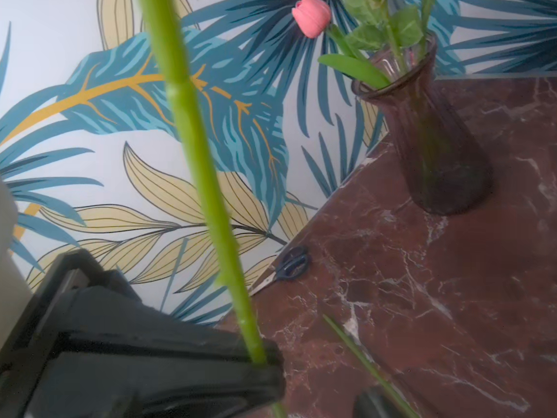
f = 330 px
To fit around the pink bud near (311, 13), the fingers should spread 4.3cm.
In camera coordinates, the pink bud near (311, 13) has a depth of 37.9cm.
